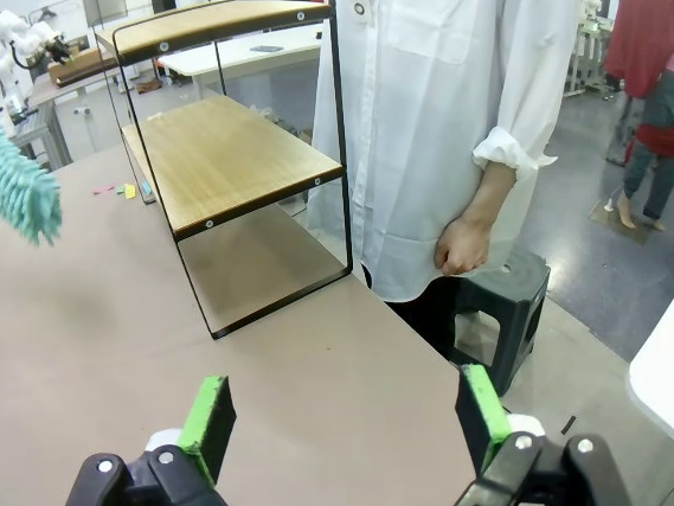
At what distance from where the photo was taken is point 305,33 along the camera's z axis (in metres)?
2.130

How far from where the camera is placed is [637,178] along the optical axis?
188.9 centimetres

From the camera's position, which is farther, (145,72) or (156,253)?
(145,72)

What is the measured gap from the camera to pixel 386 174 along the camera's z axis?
0.678 metres

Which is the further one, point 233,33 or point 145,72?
point 145,72

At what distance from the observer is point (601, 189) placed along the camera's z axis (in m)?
2.269

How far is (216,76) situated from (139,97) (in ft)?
10.995

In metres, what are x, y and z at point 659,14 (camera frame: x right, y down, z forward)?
(1.410, -1.039, 1.261)

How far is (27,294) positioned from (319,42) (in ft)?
5.862

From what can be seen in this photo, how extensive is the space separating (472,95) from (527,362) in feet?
3.733

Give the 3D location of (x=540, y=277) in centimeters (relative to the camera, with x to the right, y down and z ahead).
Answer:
(61.7, 7.4, 119.5)

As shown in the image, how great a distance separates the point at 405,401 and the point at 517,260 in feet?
3.260

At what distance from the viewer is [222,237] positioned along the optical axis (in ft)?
2.183

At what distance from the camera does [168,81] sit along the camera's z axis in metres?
4.863

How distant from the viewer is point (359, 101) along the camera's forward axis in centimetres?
67.8

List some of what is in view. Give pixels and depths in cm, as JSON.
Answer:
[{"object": "white coat", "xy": [444, 107], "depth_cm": 56.3}]

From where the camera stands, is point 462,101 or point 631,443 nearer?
point 462,101

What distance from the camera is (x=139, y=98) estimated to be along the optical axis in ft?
14.316
